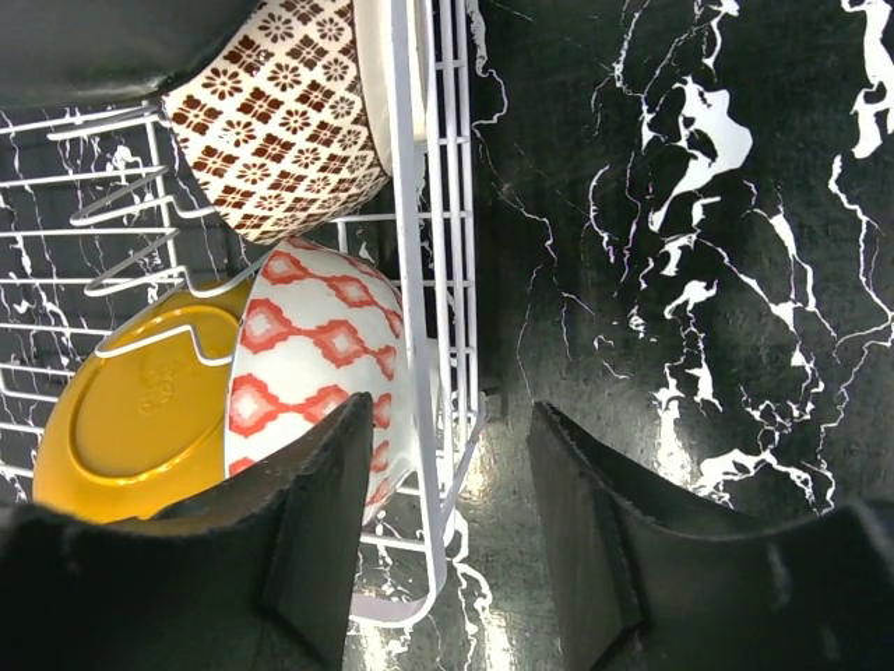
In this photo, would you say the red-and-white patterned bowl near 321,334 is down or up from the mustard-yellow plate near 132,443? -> Up.
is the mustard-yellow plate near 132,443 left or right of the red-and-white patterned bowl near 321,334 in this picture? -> Left.
